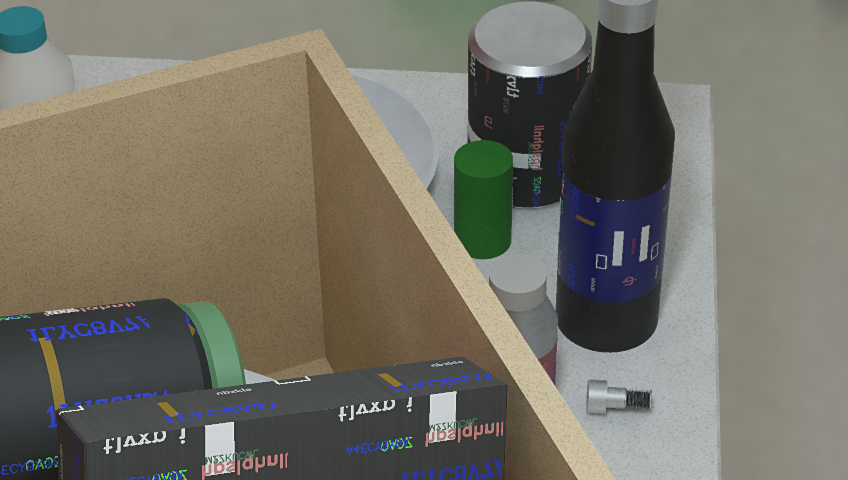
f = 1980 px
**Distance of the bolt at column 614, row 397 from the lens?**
approx. 108.6 cm

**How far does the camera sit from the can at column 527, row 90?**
approx. 115.8 cm

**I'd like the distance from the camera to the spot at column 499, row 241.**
approx. 118.5 cm

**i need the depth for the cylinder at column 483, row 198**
approx. 115.9 cm

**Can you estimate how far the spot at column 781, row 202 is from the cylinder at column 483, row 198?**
approx. 124.2 cm

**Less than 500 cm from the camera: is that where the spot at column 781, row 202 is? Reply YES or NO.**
YES

